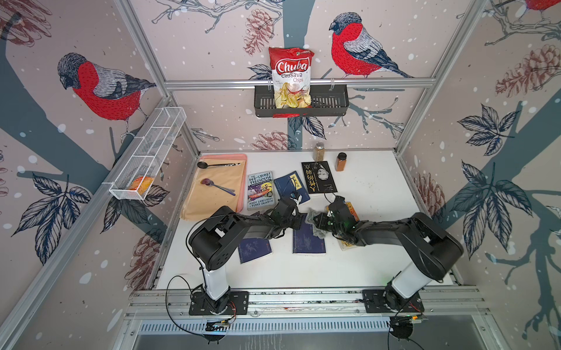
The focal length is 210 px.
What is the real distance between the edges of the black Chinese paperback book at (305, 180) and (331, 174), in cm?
14.8
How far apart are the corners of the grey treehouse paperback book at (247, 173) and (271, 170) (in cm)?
12.7
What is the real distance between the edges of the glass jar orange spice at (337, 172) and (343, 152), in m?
0.12
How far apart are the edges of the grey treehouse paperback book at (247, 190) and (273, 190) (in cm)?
12.7
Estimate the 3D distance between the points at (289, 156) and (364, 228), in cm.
65.6
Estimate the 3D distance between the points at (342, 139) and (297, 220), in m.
0.61
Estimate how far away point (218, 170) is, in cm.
114.6
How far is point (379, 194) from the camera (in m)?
1.05
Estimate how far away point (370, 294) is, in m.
0.76
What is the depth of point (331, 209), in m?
0.75
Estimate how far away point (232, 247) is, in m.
0.49
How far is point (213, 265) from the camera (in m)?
0.47
